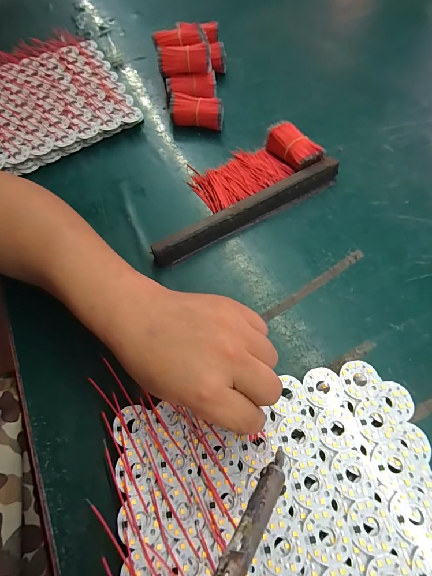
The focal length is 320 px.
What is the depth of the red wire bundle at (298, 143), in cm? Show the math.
Edge pixels: (269, 128), (312, 163)
Physical size ≈ 6.7 cm
Size in the image = √((312 − 269)² + (163 − 128)²) = 55 px
Distance from the camera = focal length × physical size / size in the image = 320 × 6.7 / 55 = 39.0 cm
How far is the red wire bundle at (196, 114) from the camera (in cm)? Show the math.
Edge pixels: (169, 108), (223, 115)
Physical size ≈ 7.2 cm
Size in the image = √((223 − 169)² + (115 − 108)²) = 54 px
Distance from the camera = focal length × physical size / size in the image = 320 × 7.2 / 54 = 42.7 cm
